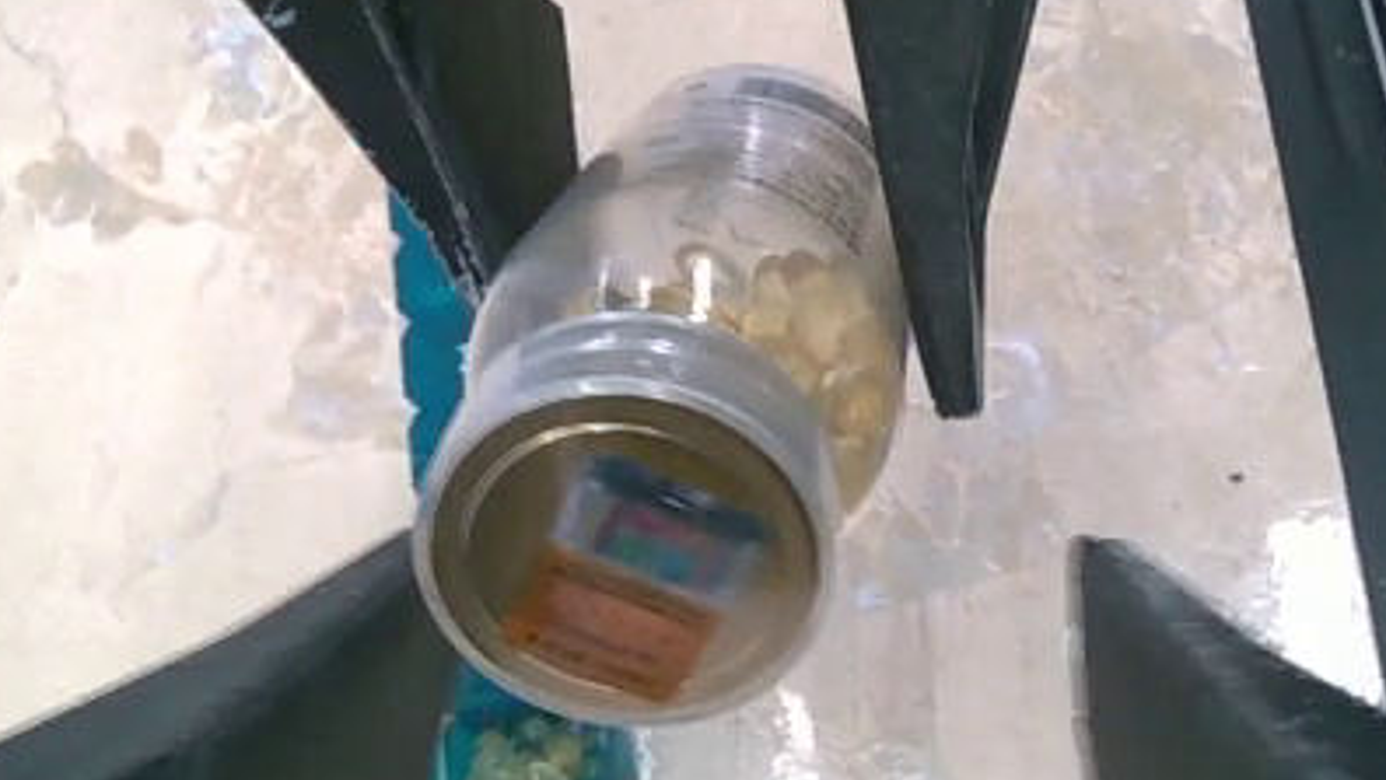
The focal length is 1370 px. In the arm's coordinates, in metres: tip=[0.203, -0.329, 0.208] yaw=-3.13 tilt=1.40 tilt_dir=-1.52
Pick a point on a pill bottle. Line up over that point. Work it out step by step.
Pill bottle: pixel (673, 428)
Going straight down, the gripper lands at: (765, 578)
Offset right in the image ≈ -0.001 m
Offset up in the image ≈ 0.002 m
Image right, in the arm's axes = (cos(yaw), sin(yaw)) = (cos(-3.13), sin(-3.13)) = (-1.000, -0.012)
Image up, in the arm's axes = (-sin(yaw), cos(yaw)) = (0.012, -1.000)
Move = offset right × image right + offset up × image up = -0.001 × (-1.000, -0.012) + 0.002 × (0.012, -1.000) = (0.001, -0.002) m
Goal = tip + move = (0.203, -0.329) + (0.001, -0.002) = (0.204, -0.331) m
Distance to move = √(0.001² + (-0.002)²) = 0.002 m
Lined up to begin with (within 0.02 m)? 0.002 < 0.02, so yes
